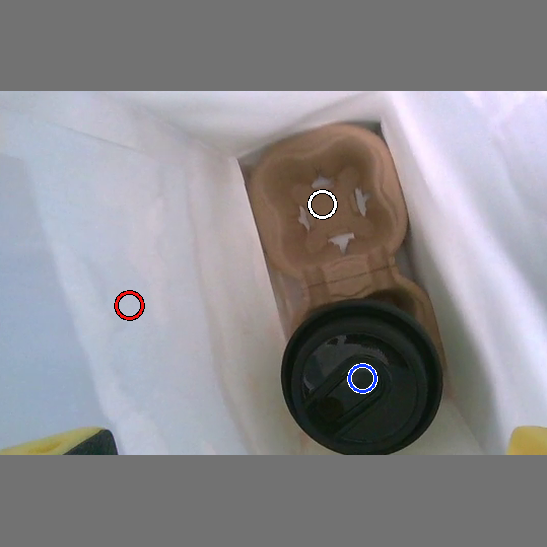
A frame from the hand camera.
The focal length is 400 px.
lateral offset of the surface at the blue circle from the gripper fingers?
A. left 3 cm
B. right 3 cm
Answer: B. right 3 cm
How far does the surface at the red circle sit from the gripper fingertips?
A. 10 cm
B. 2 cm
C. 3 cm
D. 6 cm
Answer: A. 10 cm
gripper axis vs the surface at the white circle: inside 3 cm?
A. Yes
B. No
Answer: A. Yes
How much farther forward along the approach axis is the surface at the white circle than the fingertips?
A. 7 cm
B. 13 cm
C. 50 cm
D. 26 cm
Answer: D. 26 cm
